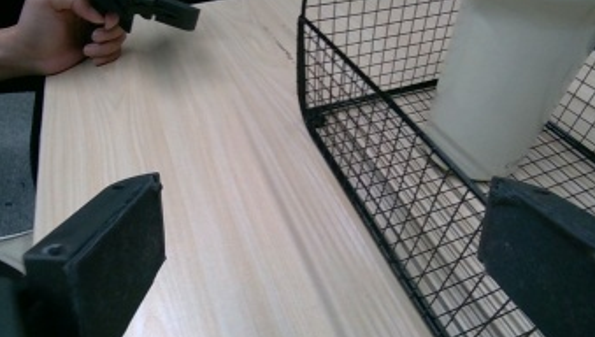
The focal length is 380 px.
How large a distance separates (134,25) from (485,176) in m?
0.46

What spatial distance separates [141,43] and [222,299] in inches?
14.20

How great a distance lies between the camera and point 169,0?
358mm

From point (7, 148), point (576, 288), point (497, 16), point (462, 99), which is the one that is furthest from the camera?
point (7, 148)

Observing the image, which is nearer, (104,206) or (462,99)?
(104,206)

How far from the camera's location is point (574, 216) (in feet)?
0.25

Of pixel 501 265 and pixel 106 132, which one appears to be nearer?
pixel 501 265

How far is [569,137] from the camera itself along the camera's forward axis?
13.36 inches

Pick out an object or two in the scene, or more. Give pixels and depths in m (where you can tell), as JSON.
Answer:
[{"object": "tumbler", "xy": [527, 58], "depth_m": 0.221}, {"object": "basket wall", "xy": [369, 155]}]

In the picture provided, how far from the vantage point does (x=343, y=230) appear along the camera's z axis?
272 mm

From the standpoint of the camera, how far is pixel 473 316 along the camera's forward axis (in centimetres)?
22.8

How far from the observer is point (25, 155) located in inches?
49.52

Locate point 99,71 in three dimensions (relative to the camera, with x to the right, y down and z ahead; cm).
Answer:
(-22.2, -10.9, 41.6)

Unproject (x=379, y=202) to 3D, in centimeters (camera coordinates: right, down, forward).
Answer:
(6.2, 2.6, 28.9)

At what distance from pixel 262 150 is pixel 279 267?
114mm

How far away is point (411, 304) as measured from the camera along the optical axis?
0.23 meters

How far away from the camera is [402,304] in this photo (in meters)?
0.23

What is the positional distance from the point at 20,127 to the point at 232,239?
1.48 meters
